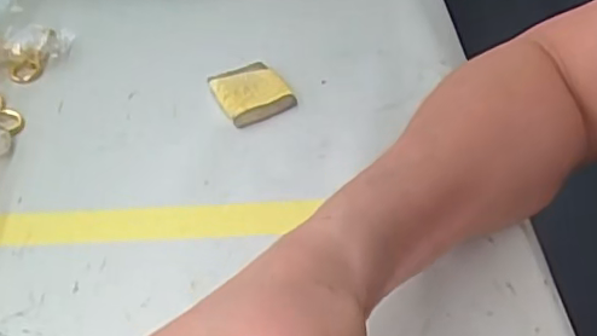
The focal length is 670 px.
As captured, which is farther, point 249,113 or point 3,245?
point 249,113

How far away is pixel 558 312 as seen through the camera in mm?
335

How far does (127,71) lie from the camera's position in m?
0.48

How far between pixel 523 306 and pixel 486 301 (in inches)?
0.70

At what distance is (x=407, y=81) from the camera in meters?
0.47

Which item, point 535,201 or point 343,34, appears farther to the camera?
point 343,34

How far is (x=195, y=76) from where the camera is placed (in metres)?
0.47

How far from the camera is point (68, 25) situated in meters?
0.51

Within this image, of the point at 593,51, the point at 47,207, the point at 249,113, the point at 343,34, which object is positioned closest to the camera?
the point at 593,51

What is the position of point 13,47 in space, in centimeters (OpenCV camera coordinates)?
(-20.6, -8.7, 47.9)

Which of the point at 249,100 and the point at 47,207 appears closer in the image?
the point at 47,207

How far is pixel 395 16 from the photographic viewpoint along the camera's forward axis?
53.7 centimetres

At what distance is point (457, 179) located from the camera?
30.3 cm

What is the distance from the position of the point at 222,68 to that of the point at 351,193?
0.762 feet

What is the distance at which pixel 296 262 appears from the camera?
9.10 inches

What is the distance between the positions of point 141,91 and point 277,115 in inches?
3.96

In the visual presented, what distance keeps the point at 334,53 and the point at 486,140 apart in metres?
0.20

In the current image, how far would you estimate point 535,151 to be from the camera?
0.34 meters

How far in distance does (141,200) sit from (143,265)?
0.05 metres

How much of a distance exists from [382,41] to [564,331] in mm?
252

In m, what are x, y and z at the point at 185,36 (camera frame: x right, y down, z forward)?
(-0.086, -0.099, 0.507)

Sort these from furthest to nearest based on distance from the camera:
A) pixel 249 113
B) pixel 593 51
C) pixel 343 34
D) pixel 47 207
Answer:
pixel 343 34 > pixel 249 113 > pixel 47 207 > pixel 593 51

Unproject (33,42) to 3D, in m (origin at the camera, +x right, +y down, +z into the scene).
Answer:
(-0.193, -0.091, 0.481)
